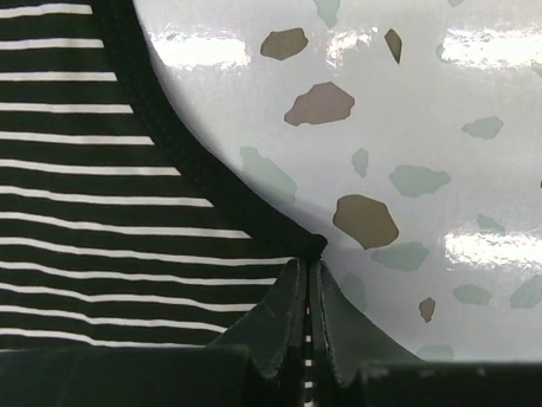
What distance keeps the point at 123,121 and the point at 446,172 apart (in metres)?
0.100

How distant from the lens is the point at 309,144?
14.2 cm

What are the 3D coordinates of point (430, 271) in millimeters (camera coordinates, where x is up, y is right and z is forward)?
(-22, 50, 143)

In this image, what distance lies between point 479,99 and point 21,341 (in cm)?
17.7

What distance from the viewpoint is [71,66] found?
0.149 metres

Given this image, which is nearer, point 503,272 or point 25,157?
point 503,272

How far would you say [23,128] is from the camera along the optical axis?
6.15 inches

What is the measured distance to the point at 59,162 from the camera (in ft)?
0.511

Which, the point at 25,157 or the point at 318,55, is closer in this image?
the point at 318,55

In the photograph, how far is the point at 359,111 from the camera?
5.35 inches

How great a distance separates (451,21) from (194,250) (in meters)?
0.103

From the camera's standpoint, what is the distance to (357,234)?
14.6cm

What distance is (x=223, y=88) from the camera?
0.472ft

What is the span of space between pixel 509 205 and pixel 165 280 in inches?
4.41

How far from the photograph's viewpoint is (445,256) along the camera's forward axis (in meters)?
0.141

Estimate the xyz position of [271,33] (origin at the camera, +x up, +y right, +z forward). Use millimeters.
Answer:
(49, 0, 136)

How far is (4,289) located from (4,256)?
1.3cm

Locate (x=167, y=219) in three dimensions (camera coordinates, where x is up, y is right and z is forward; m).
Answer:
(-0.005, -0.033, 0.154)

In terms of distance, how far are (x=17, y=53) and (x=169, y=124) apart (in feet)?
0.173

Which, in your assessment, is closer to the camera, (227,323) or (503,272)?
(503,272)

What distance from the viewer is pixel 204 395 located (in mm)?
32
